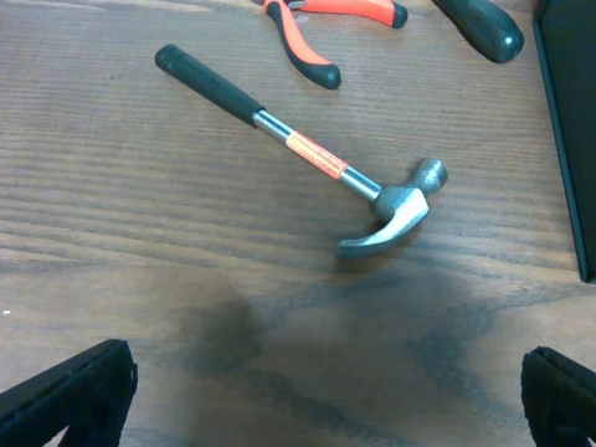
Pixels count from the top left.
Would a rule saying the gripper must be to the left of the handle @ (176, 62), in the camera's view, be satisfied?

No

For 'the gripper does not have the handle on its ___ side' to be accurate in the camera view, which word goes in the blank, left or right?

Right

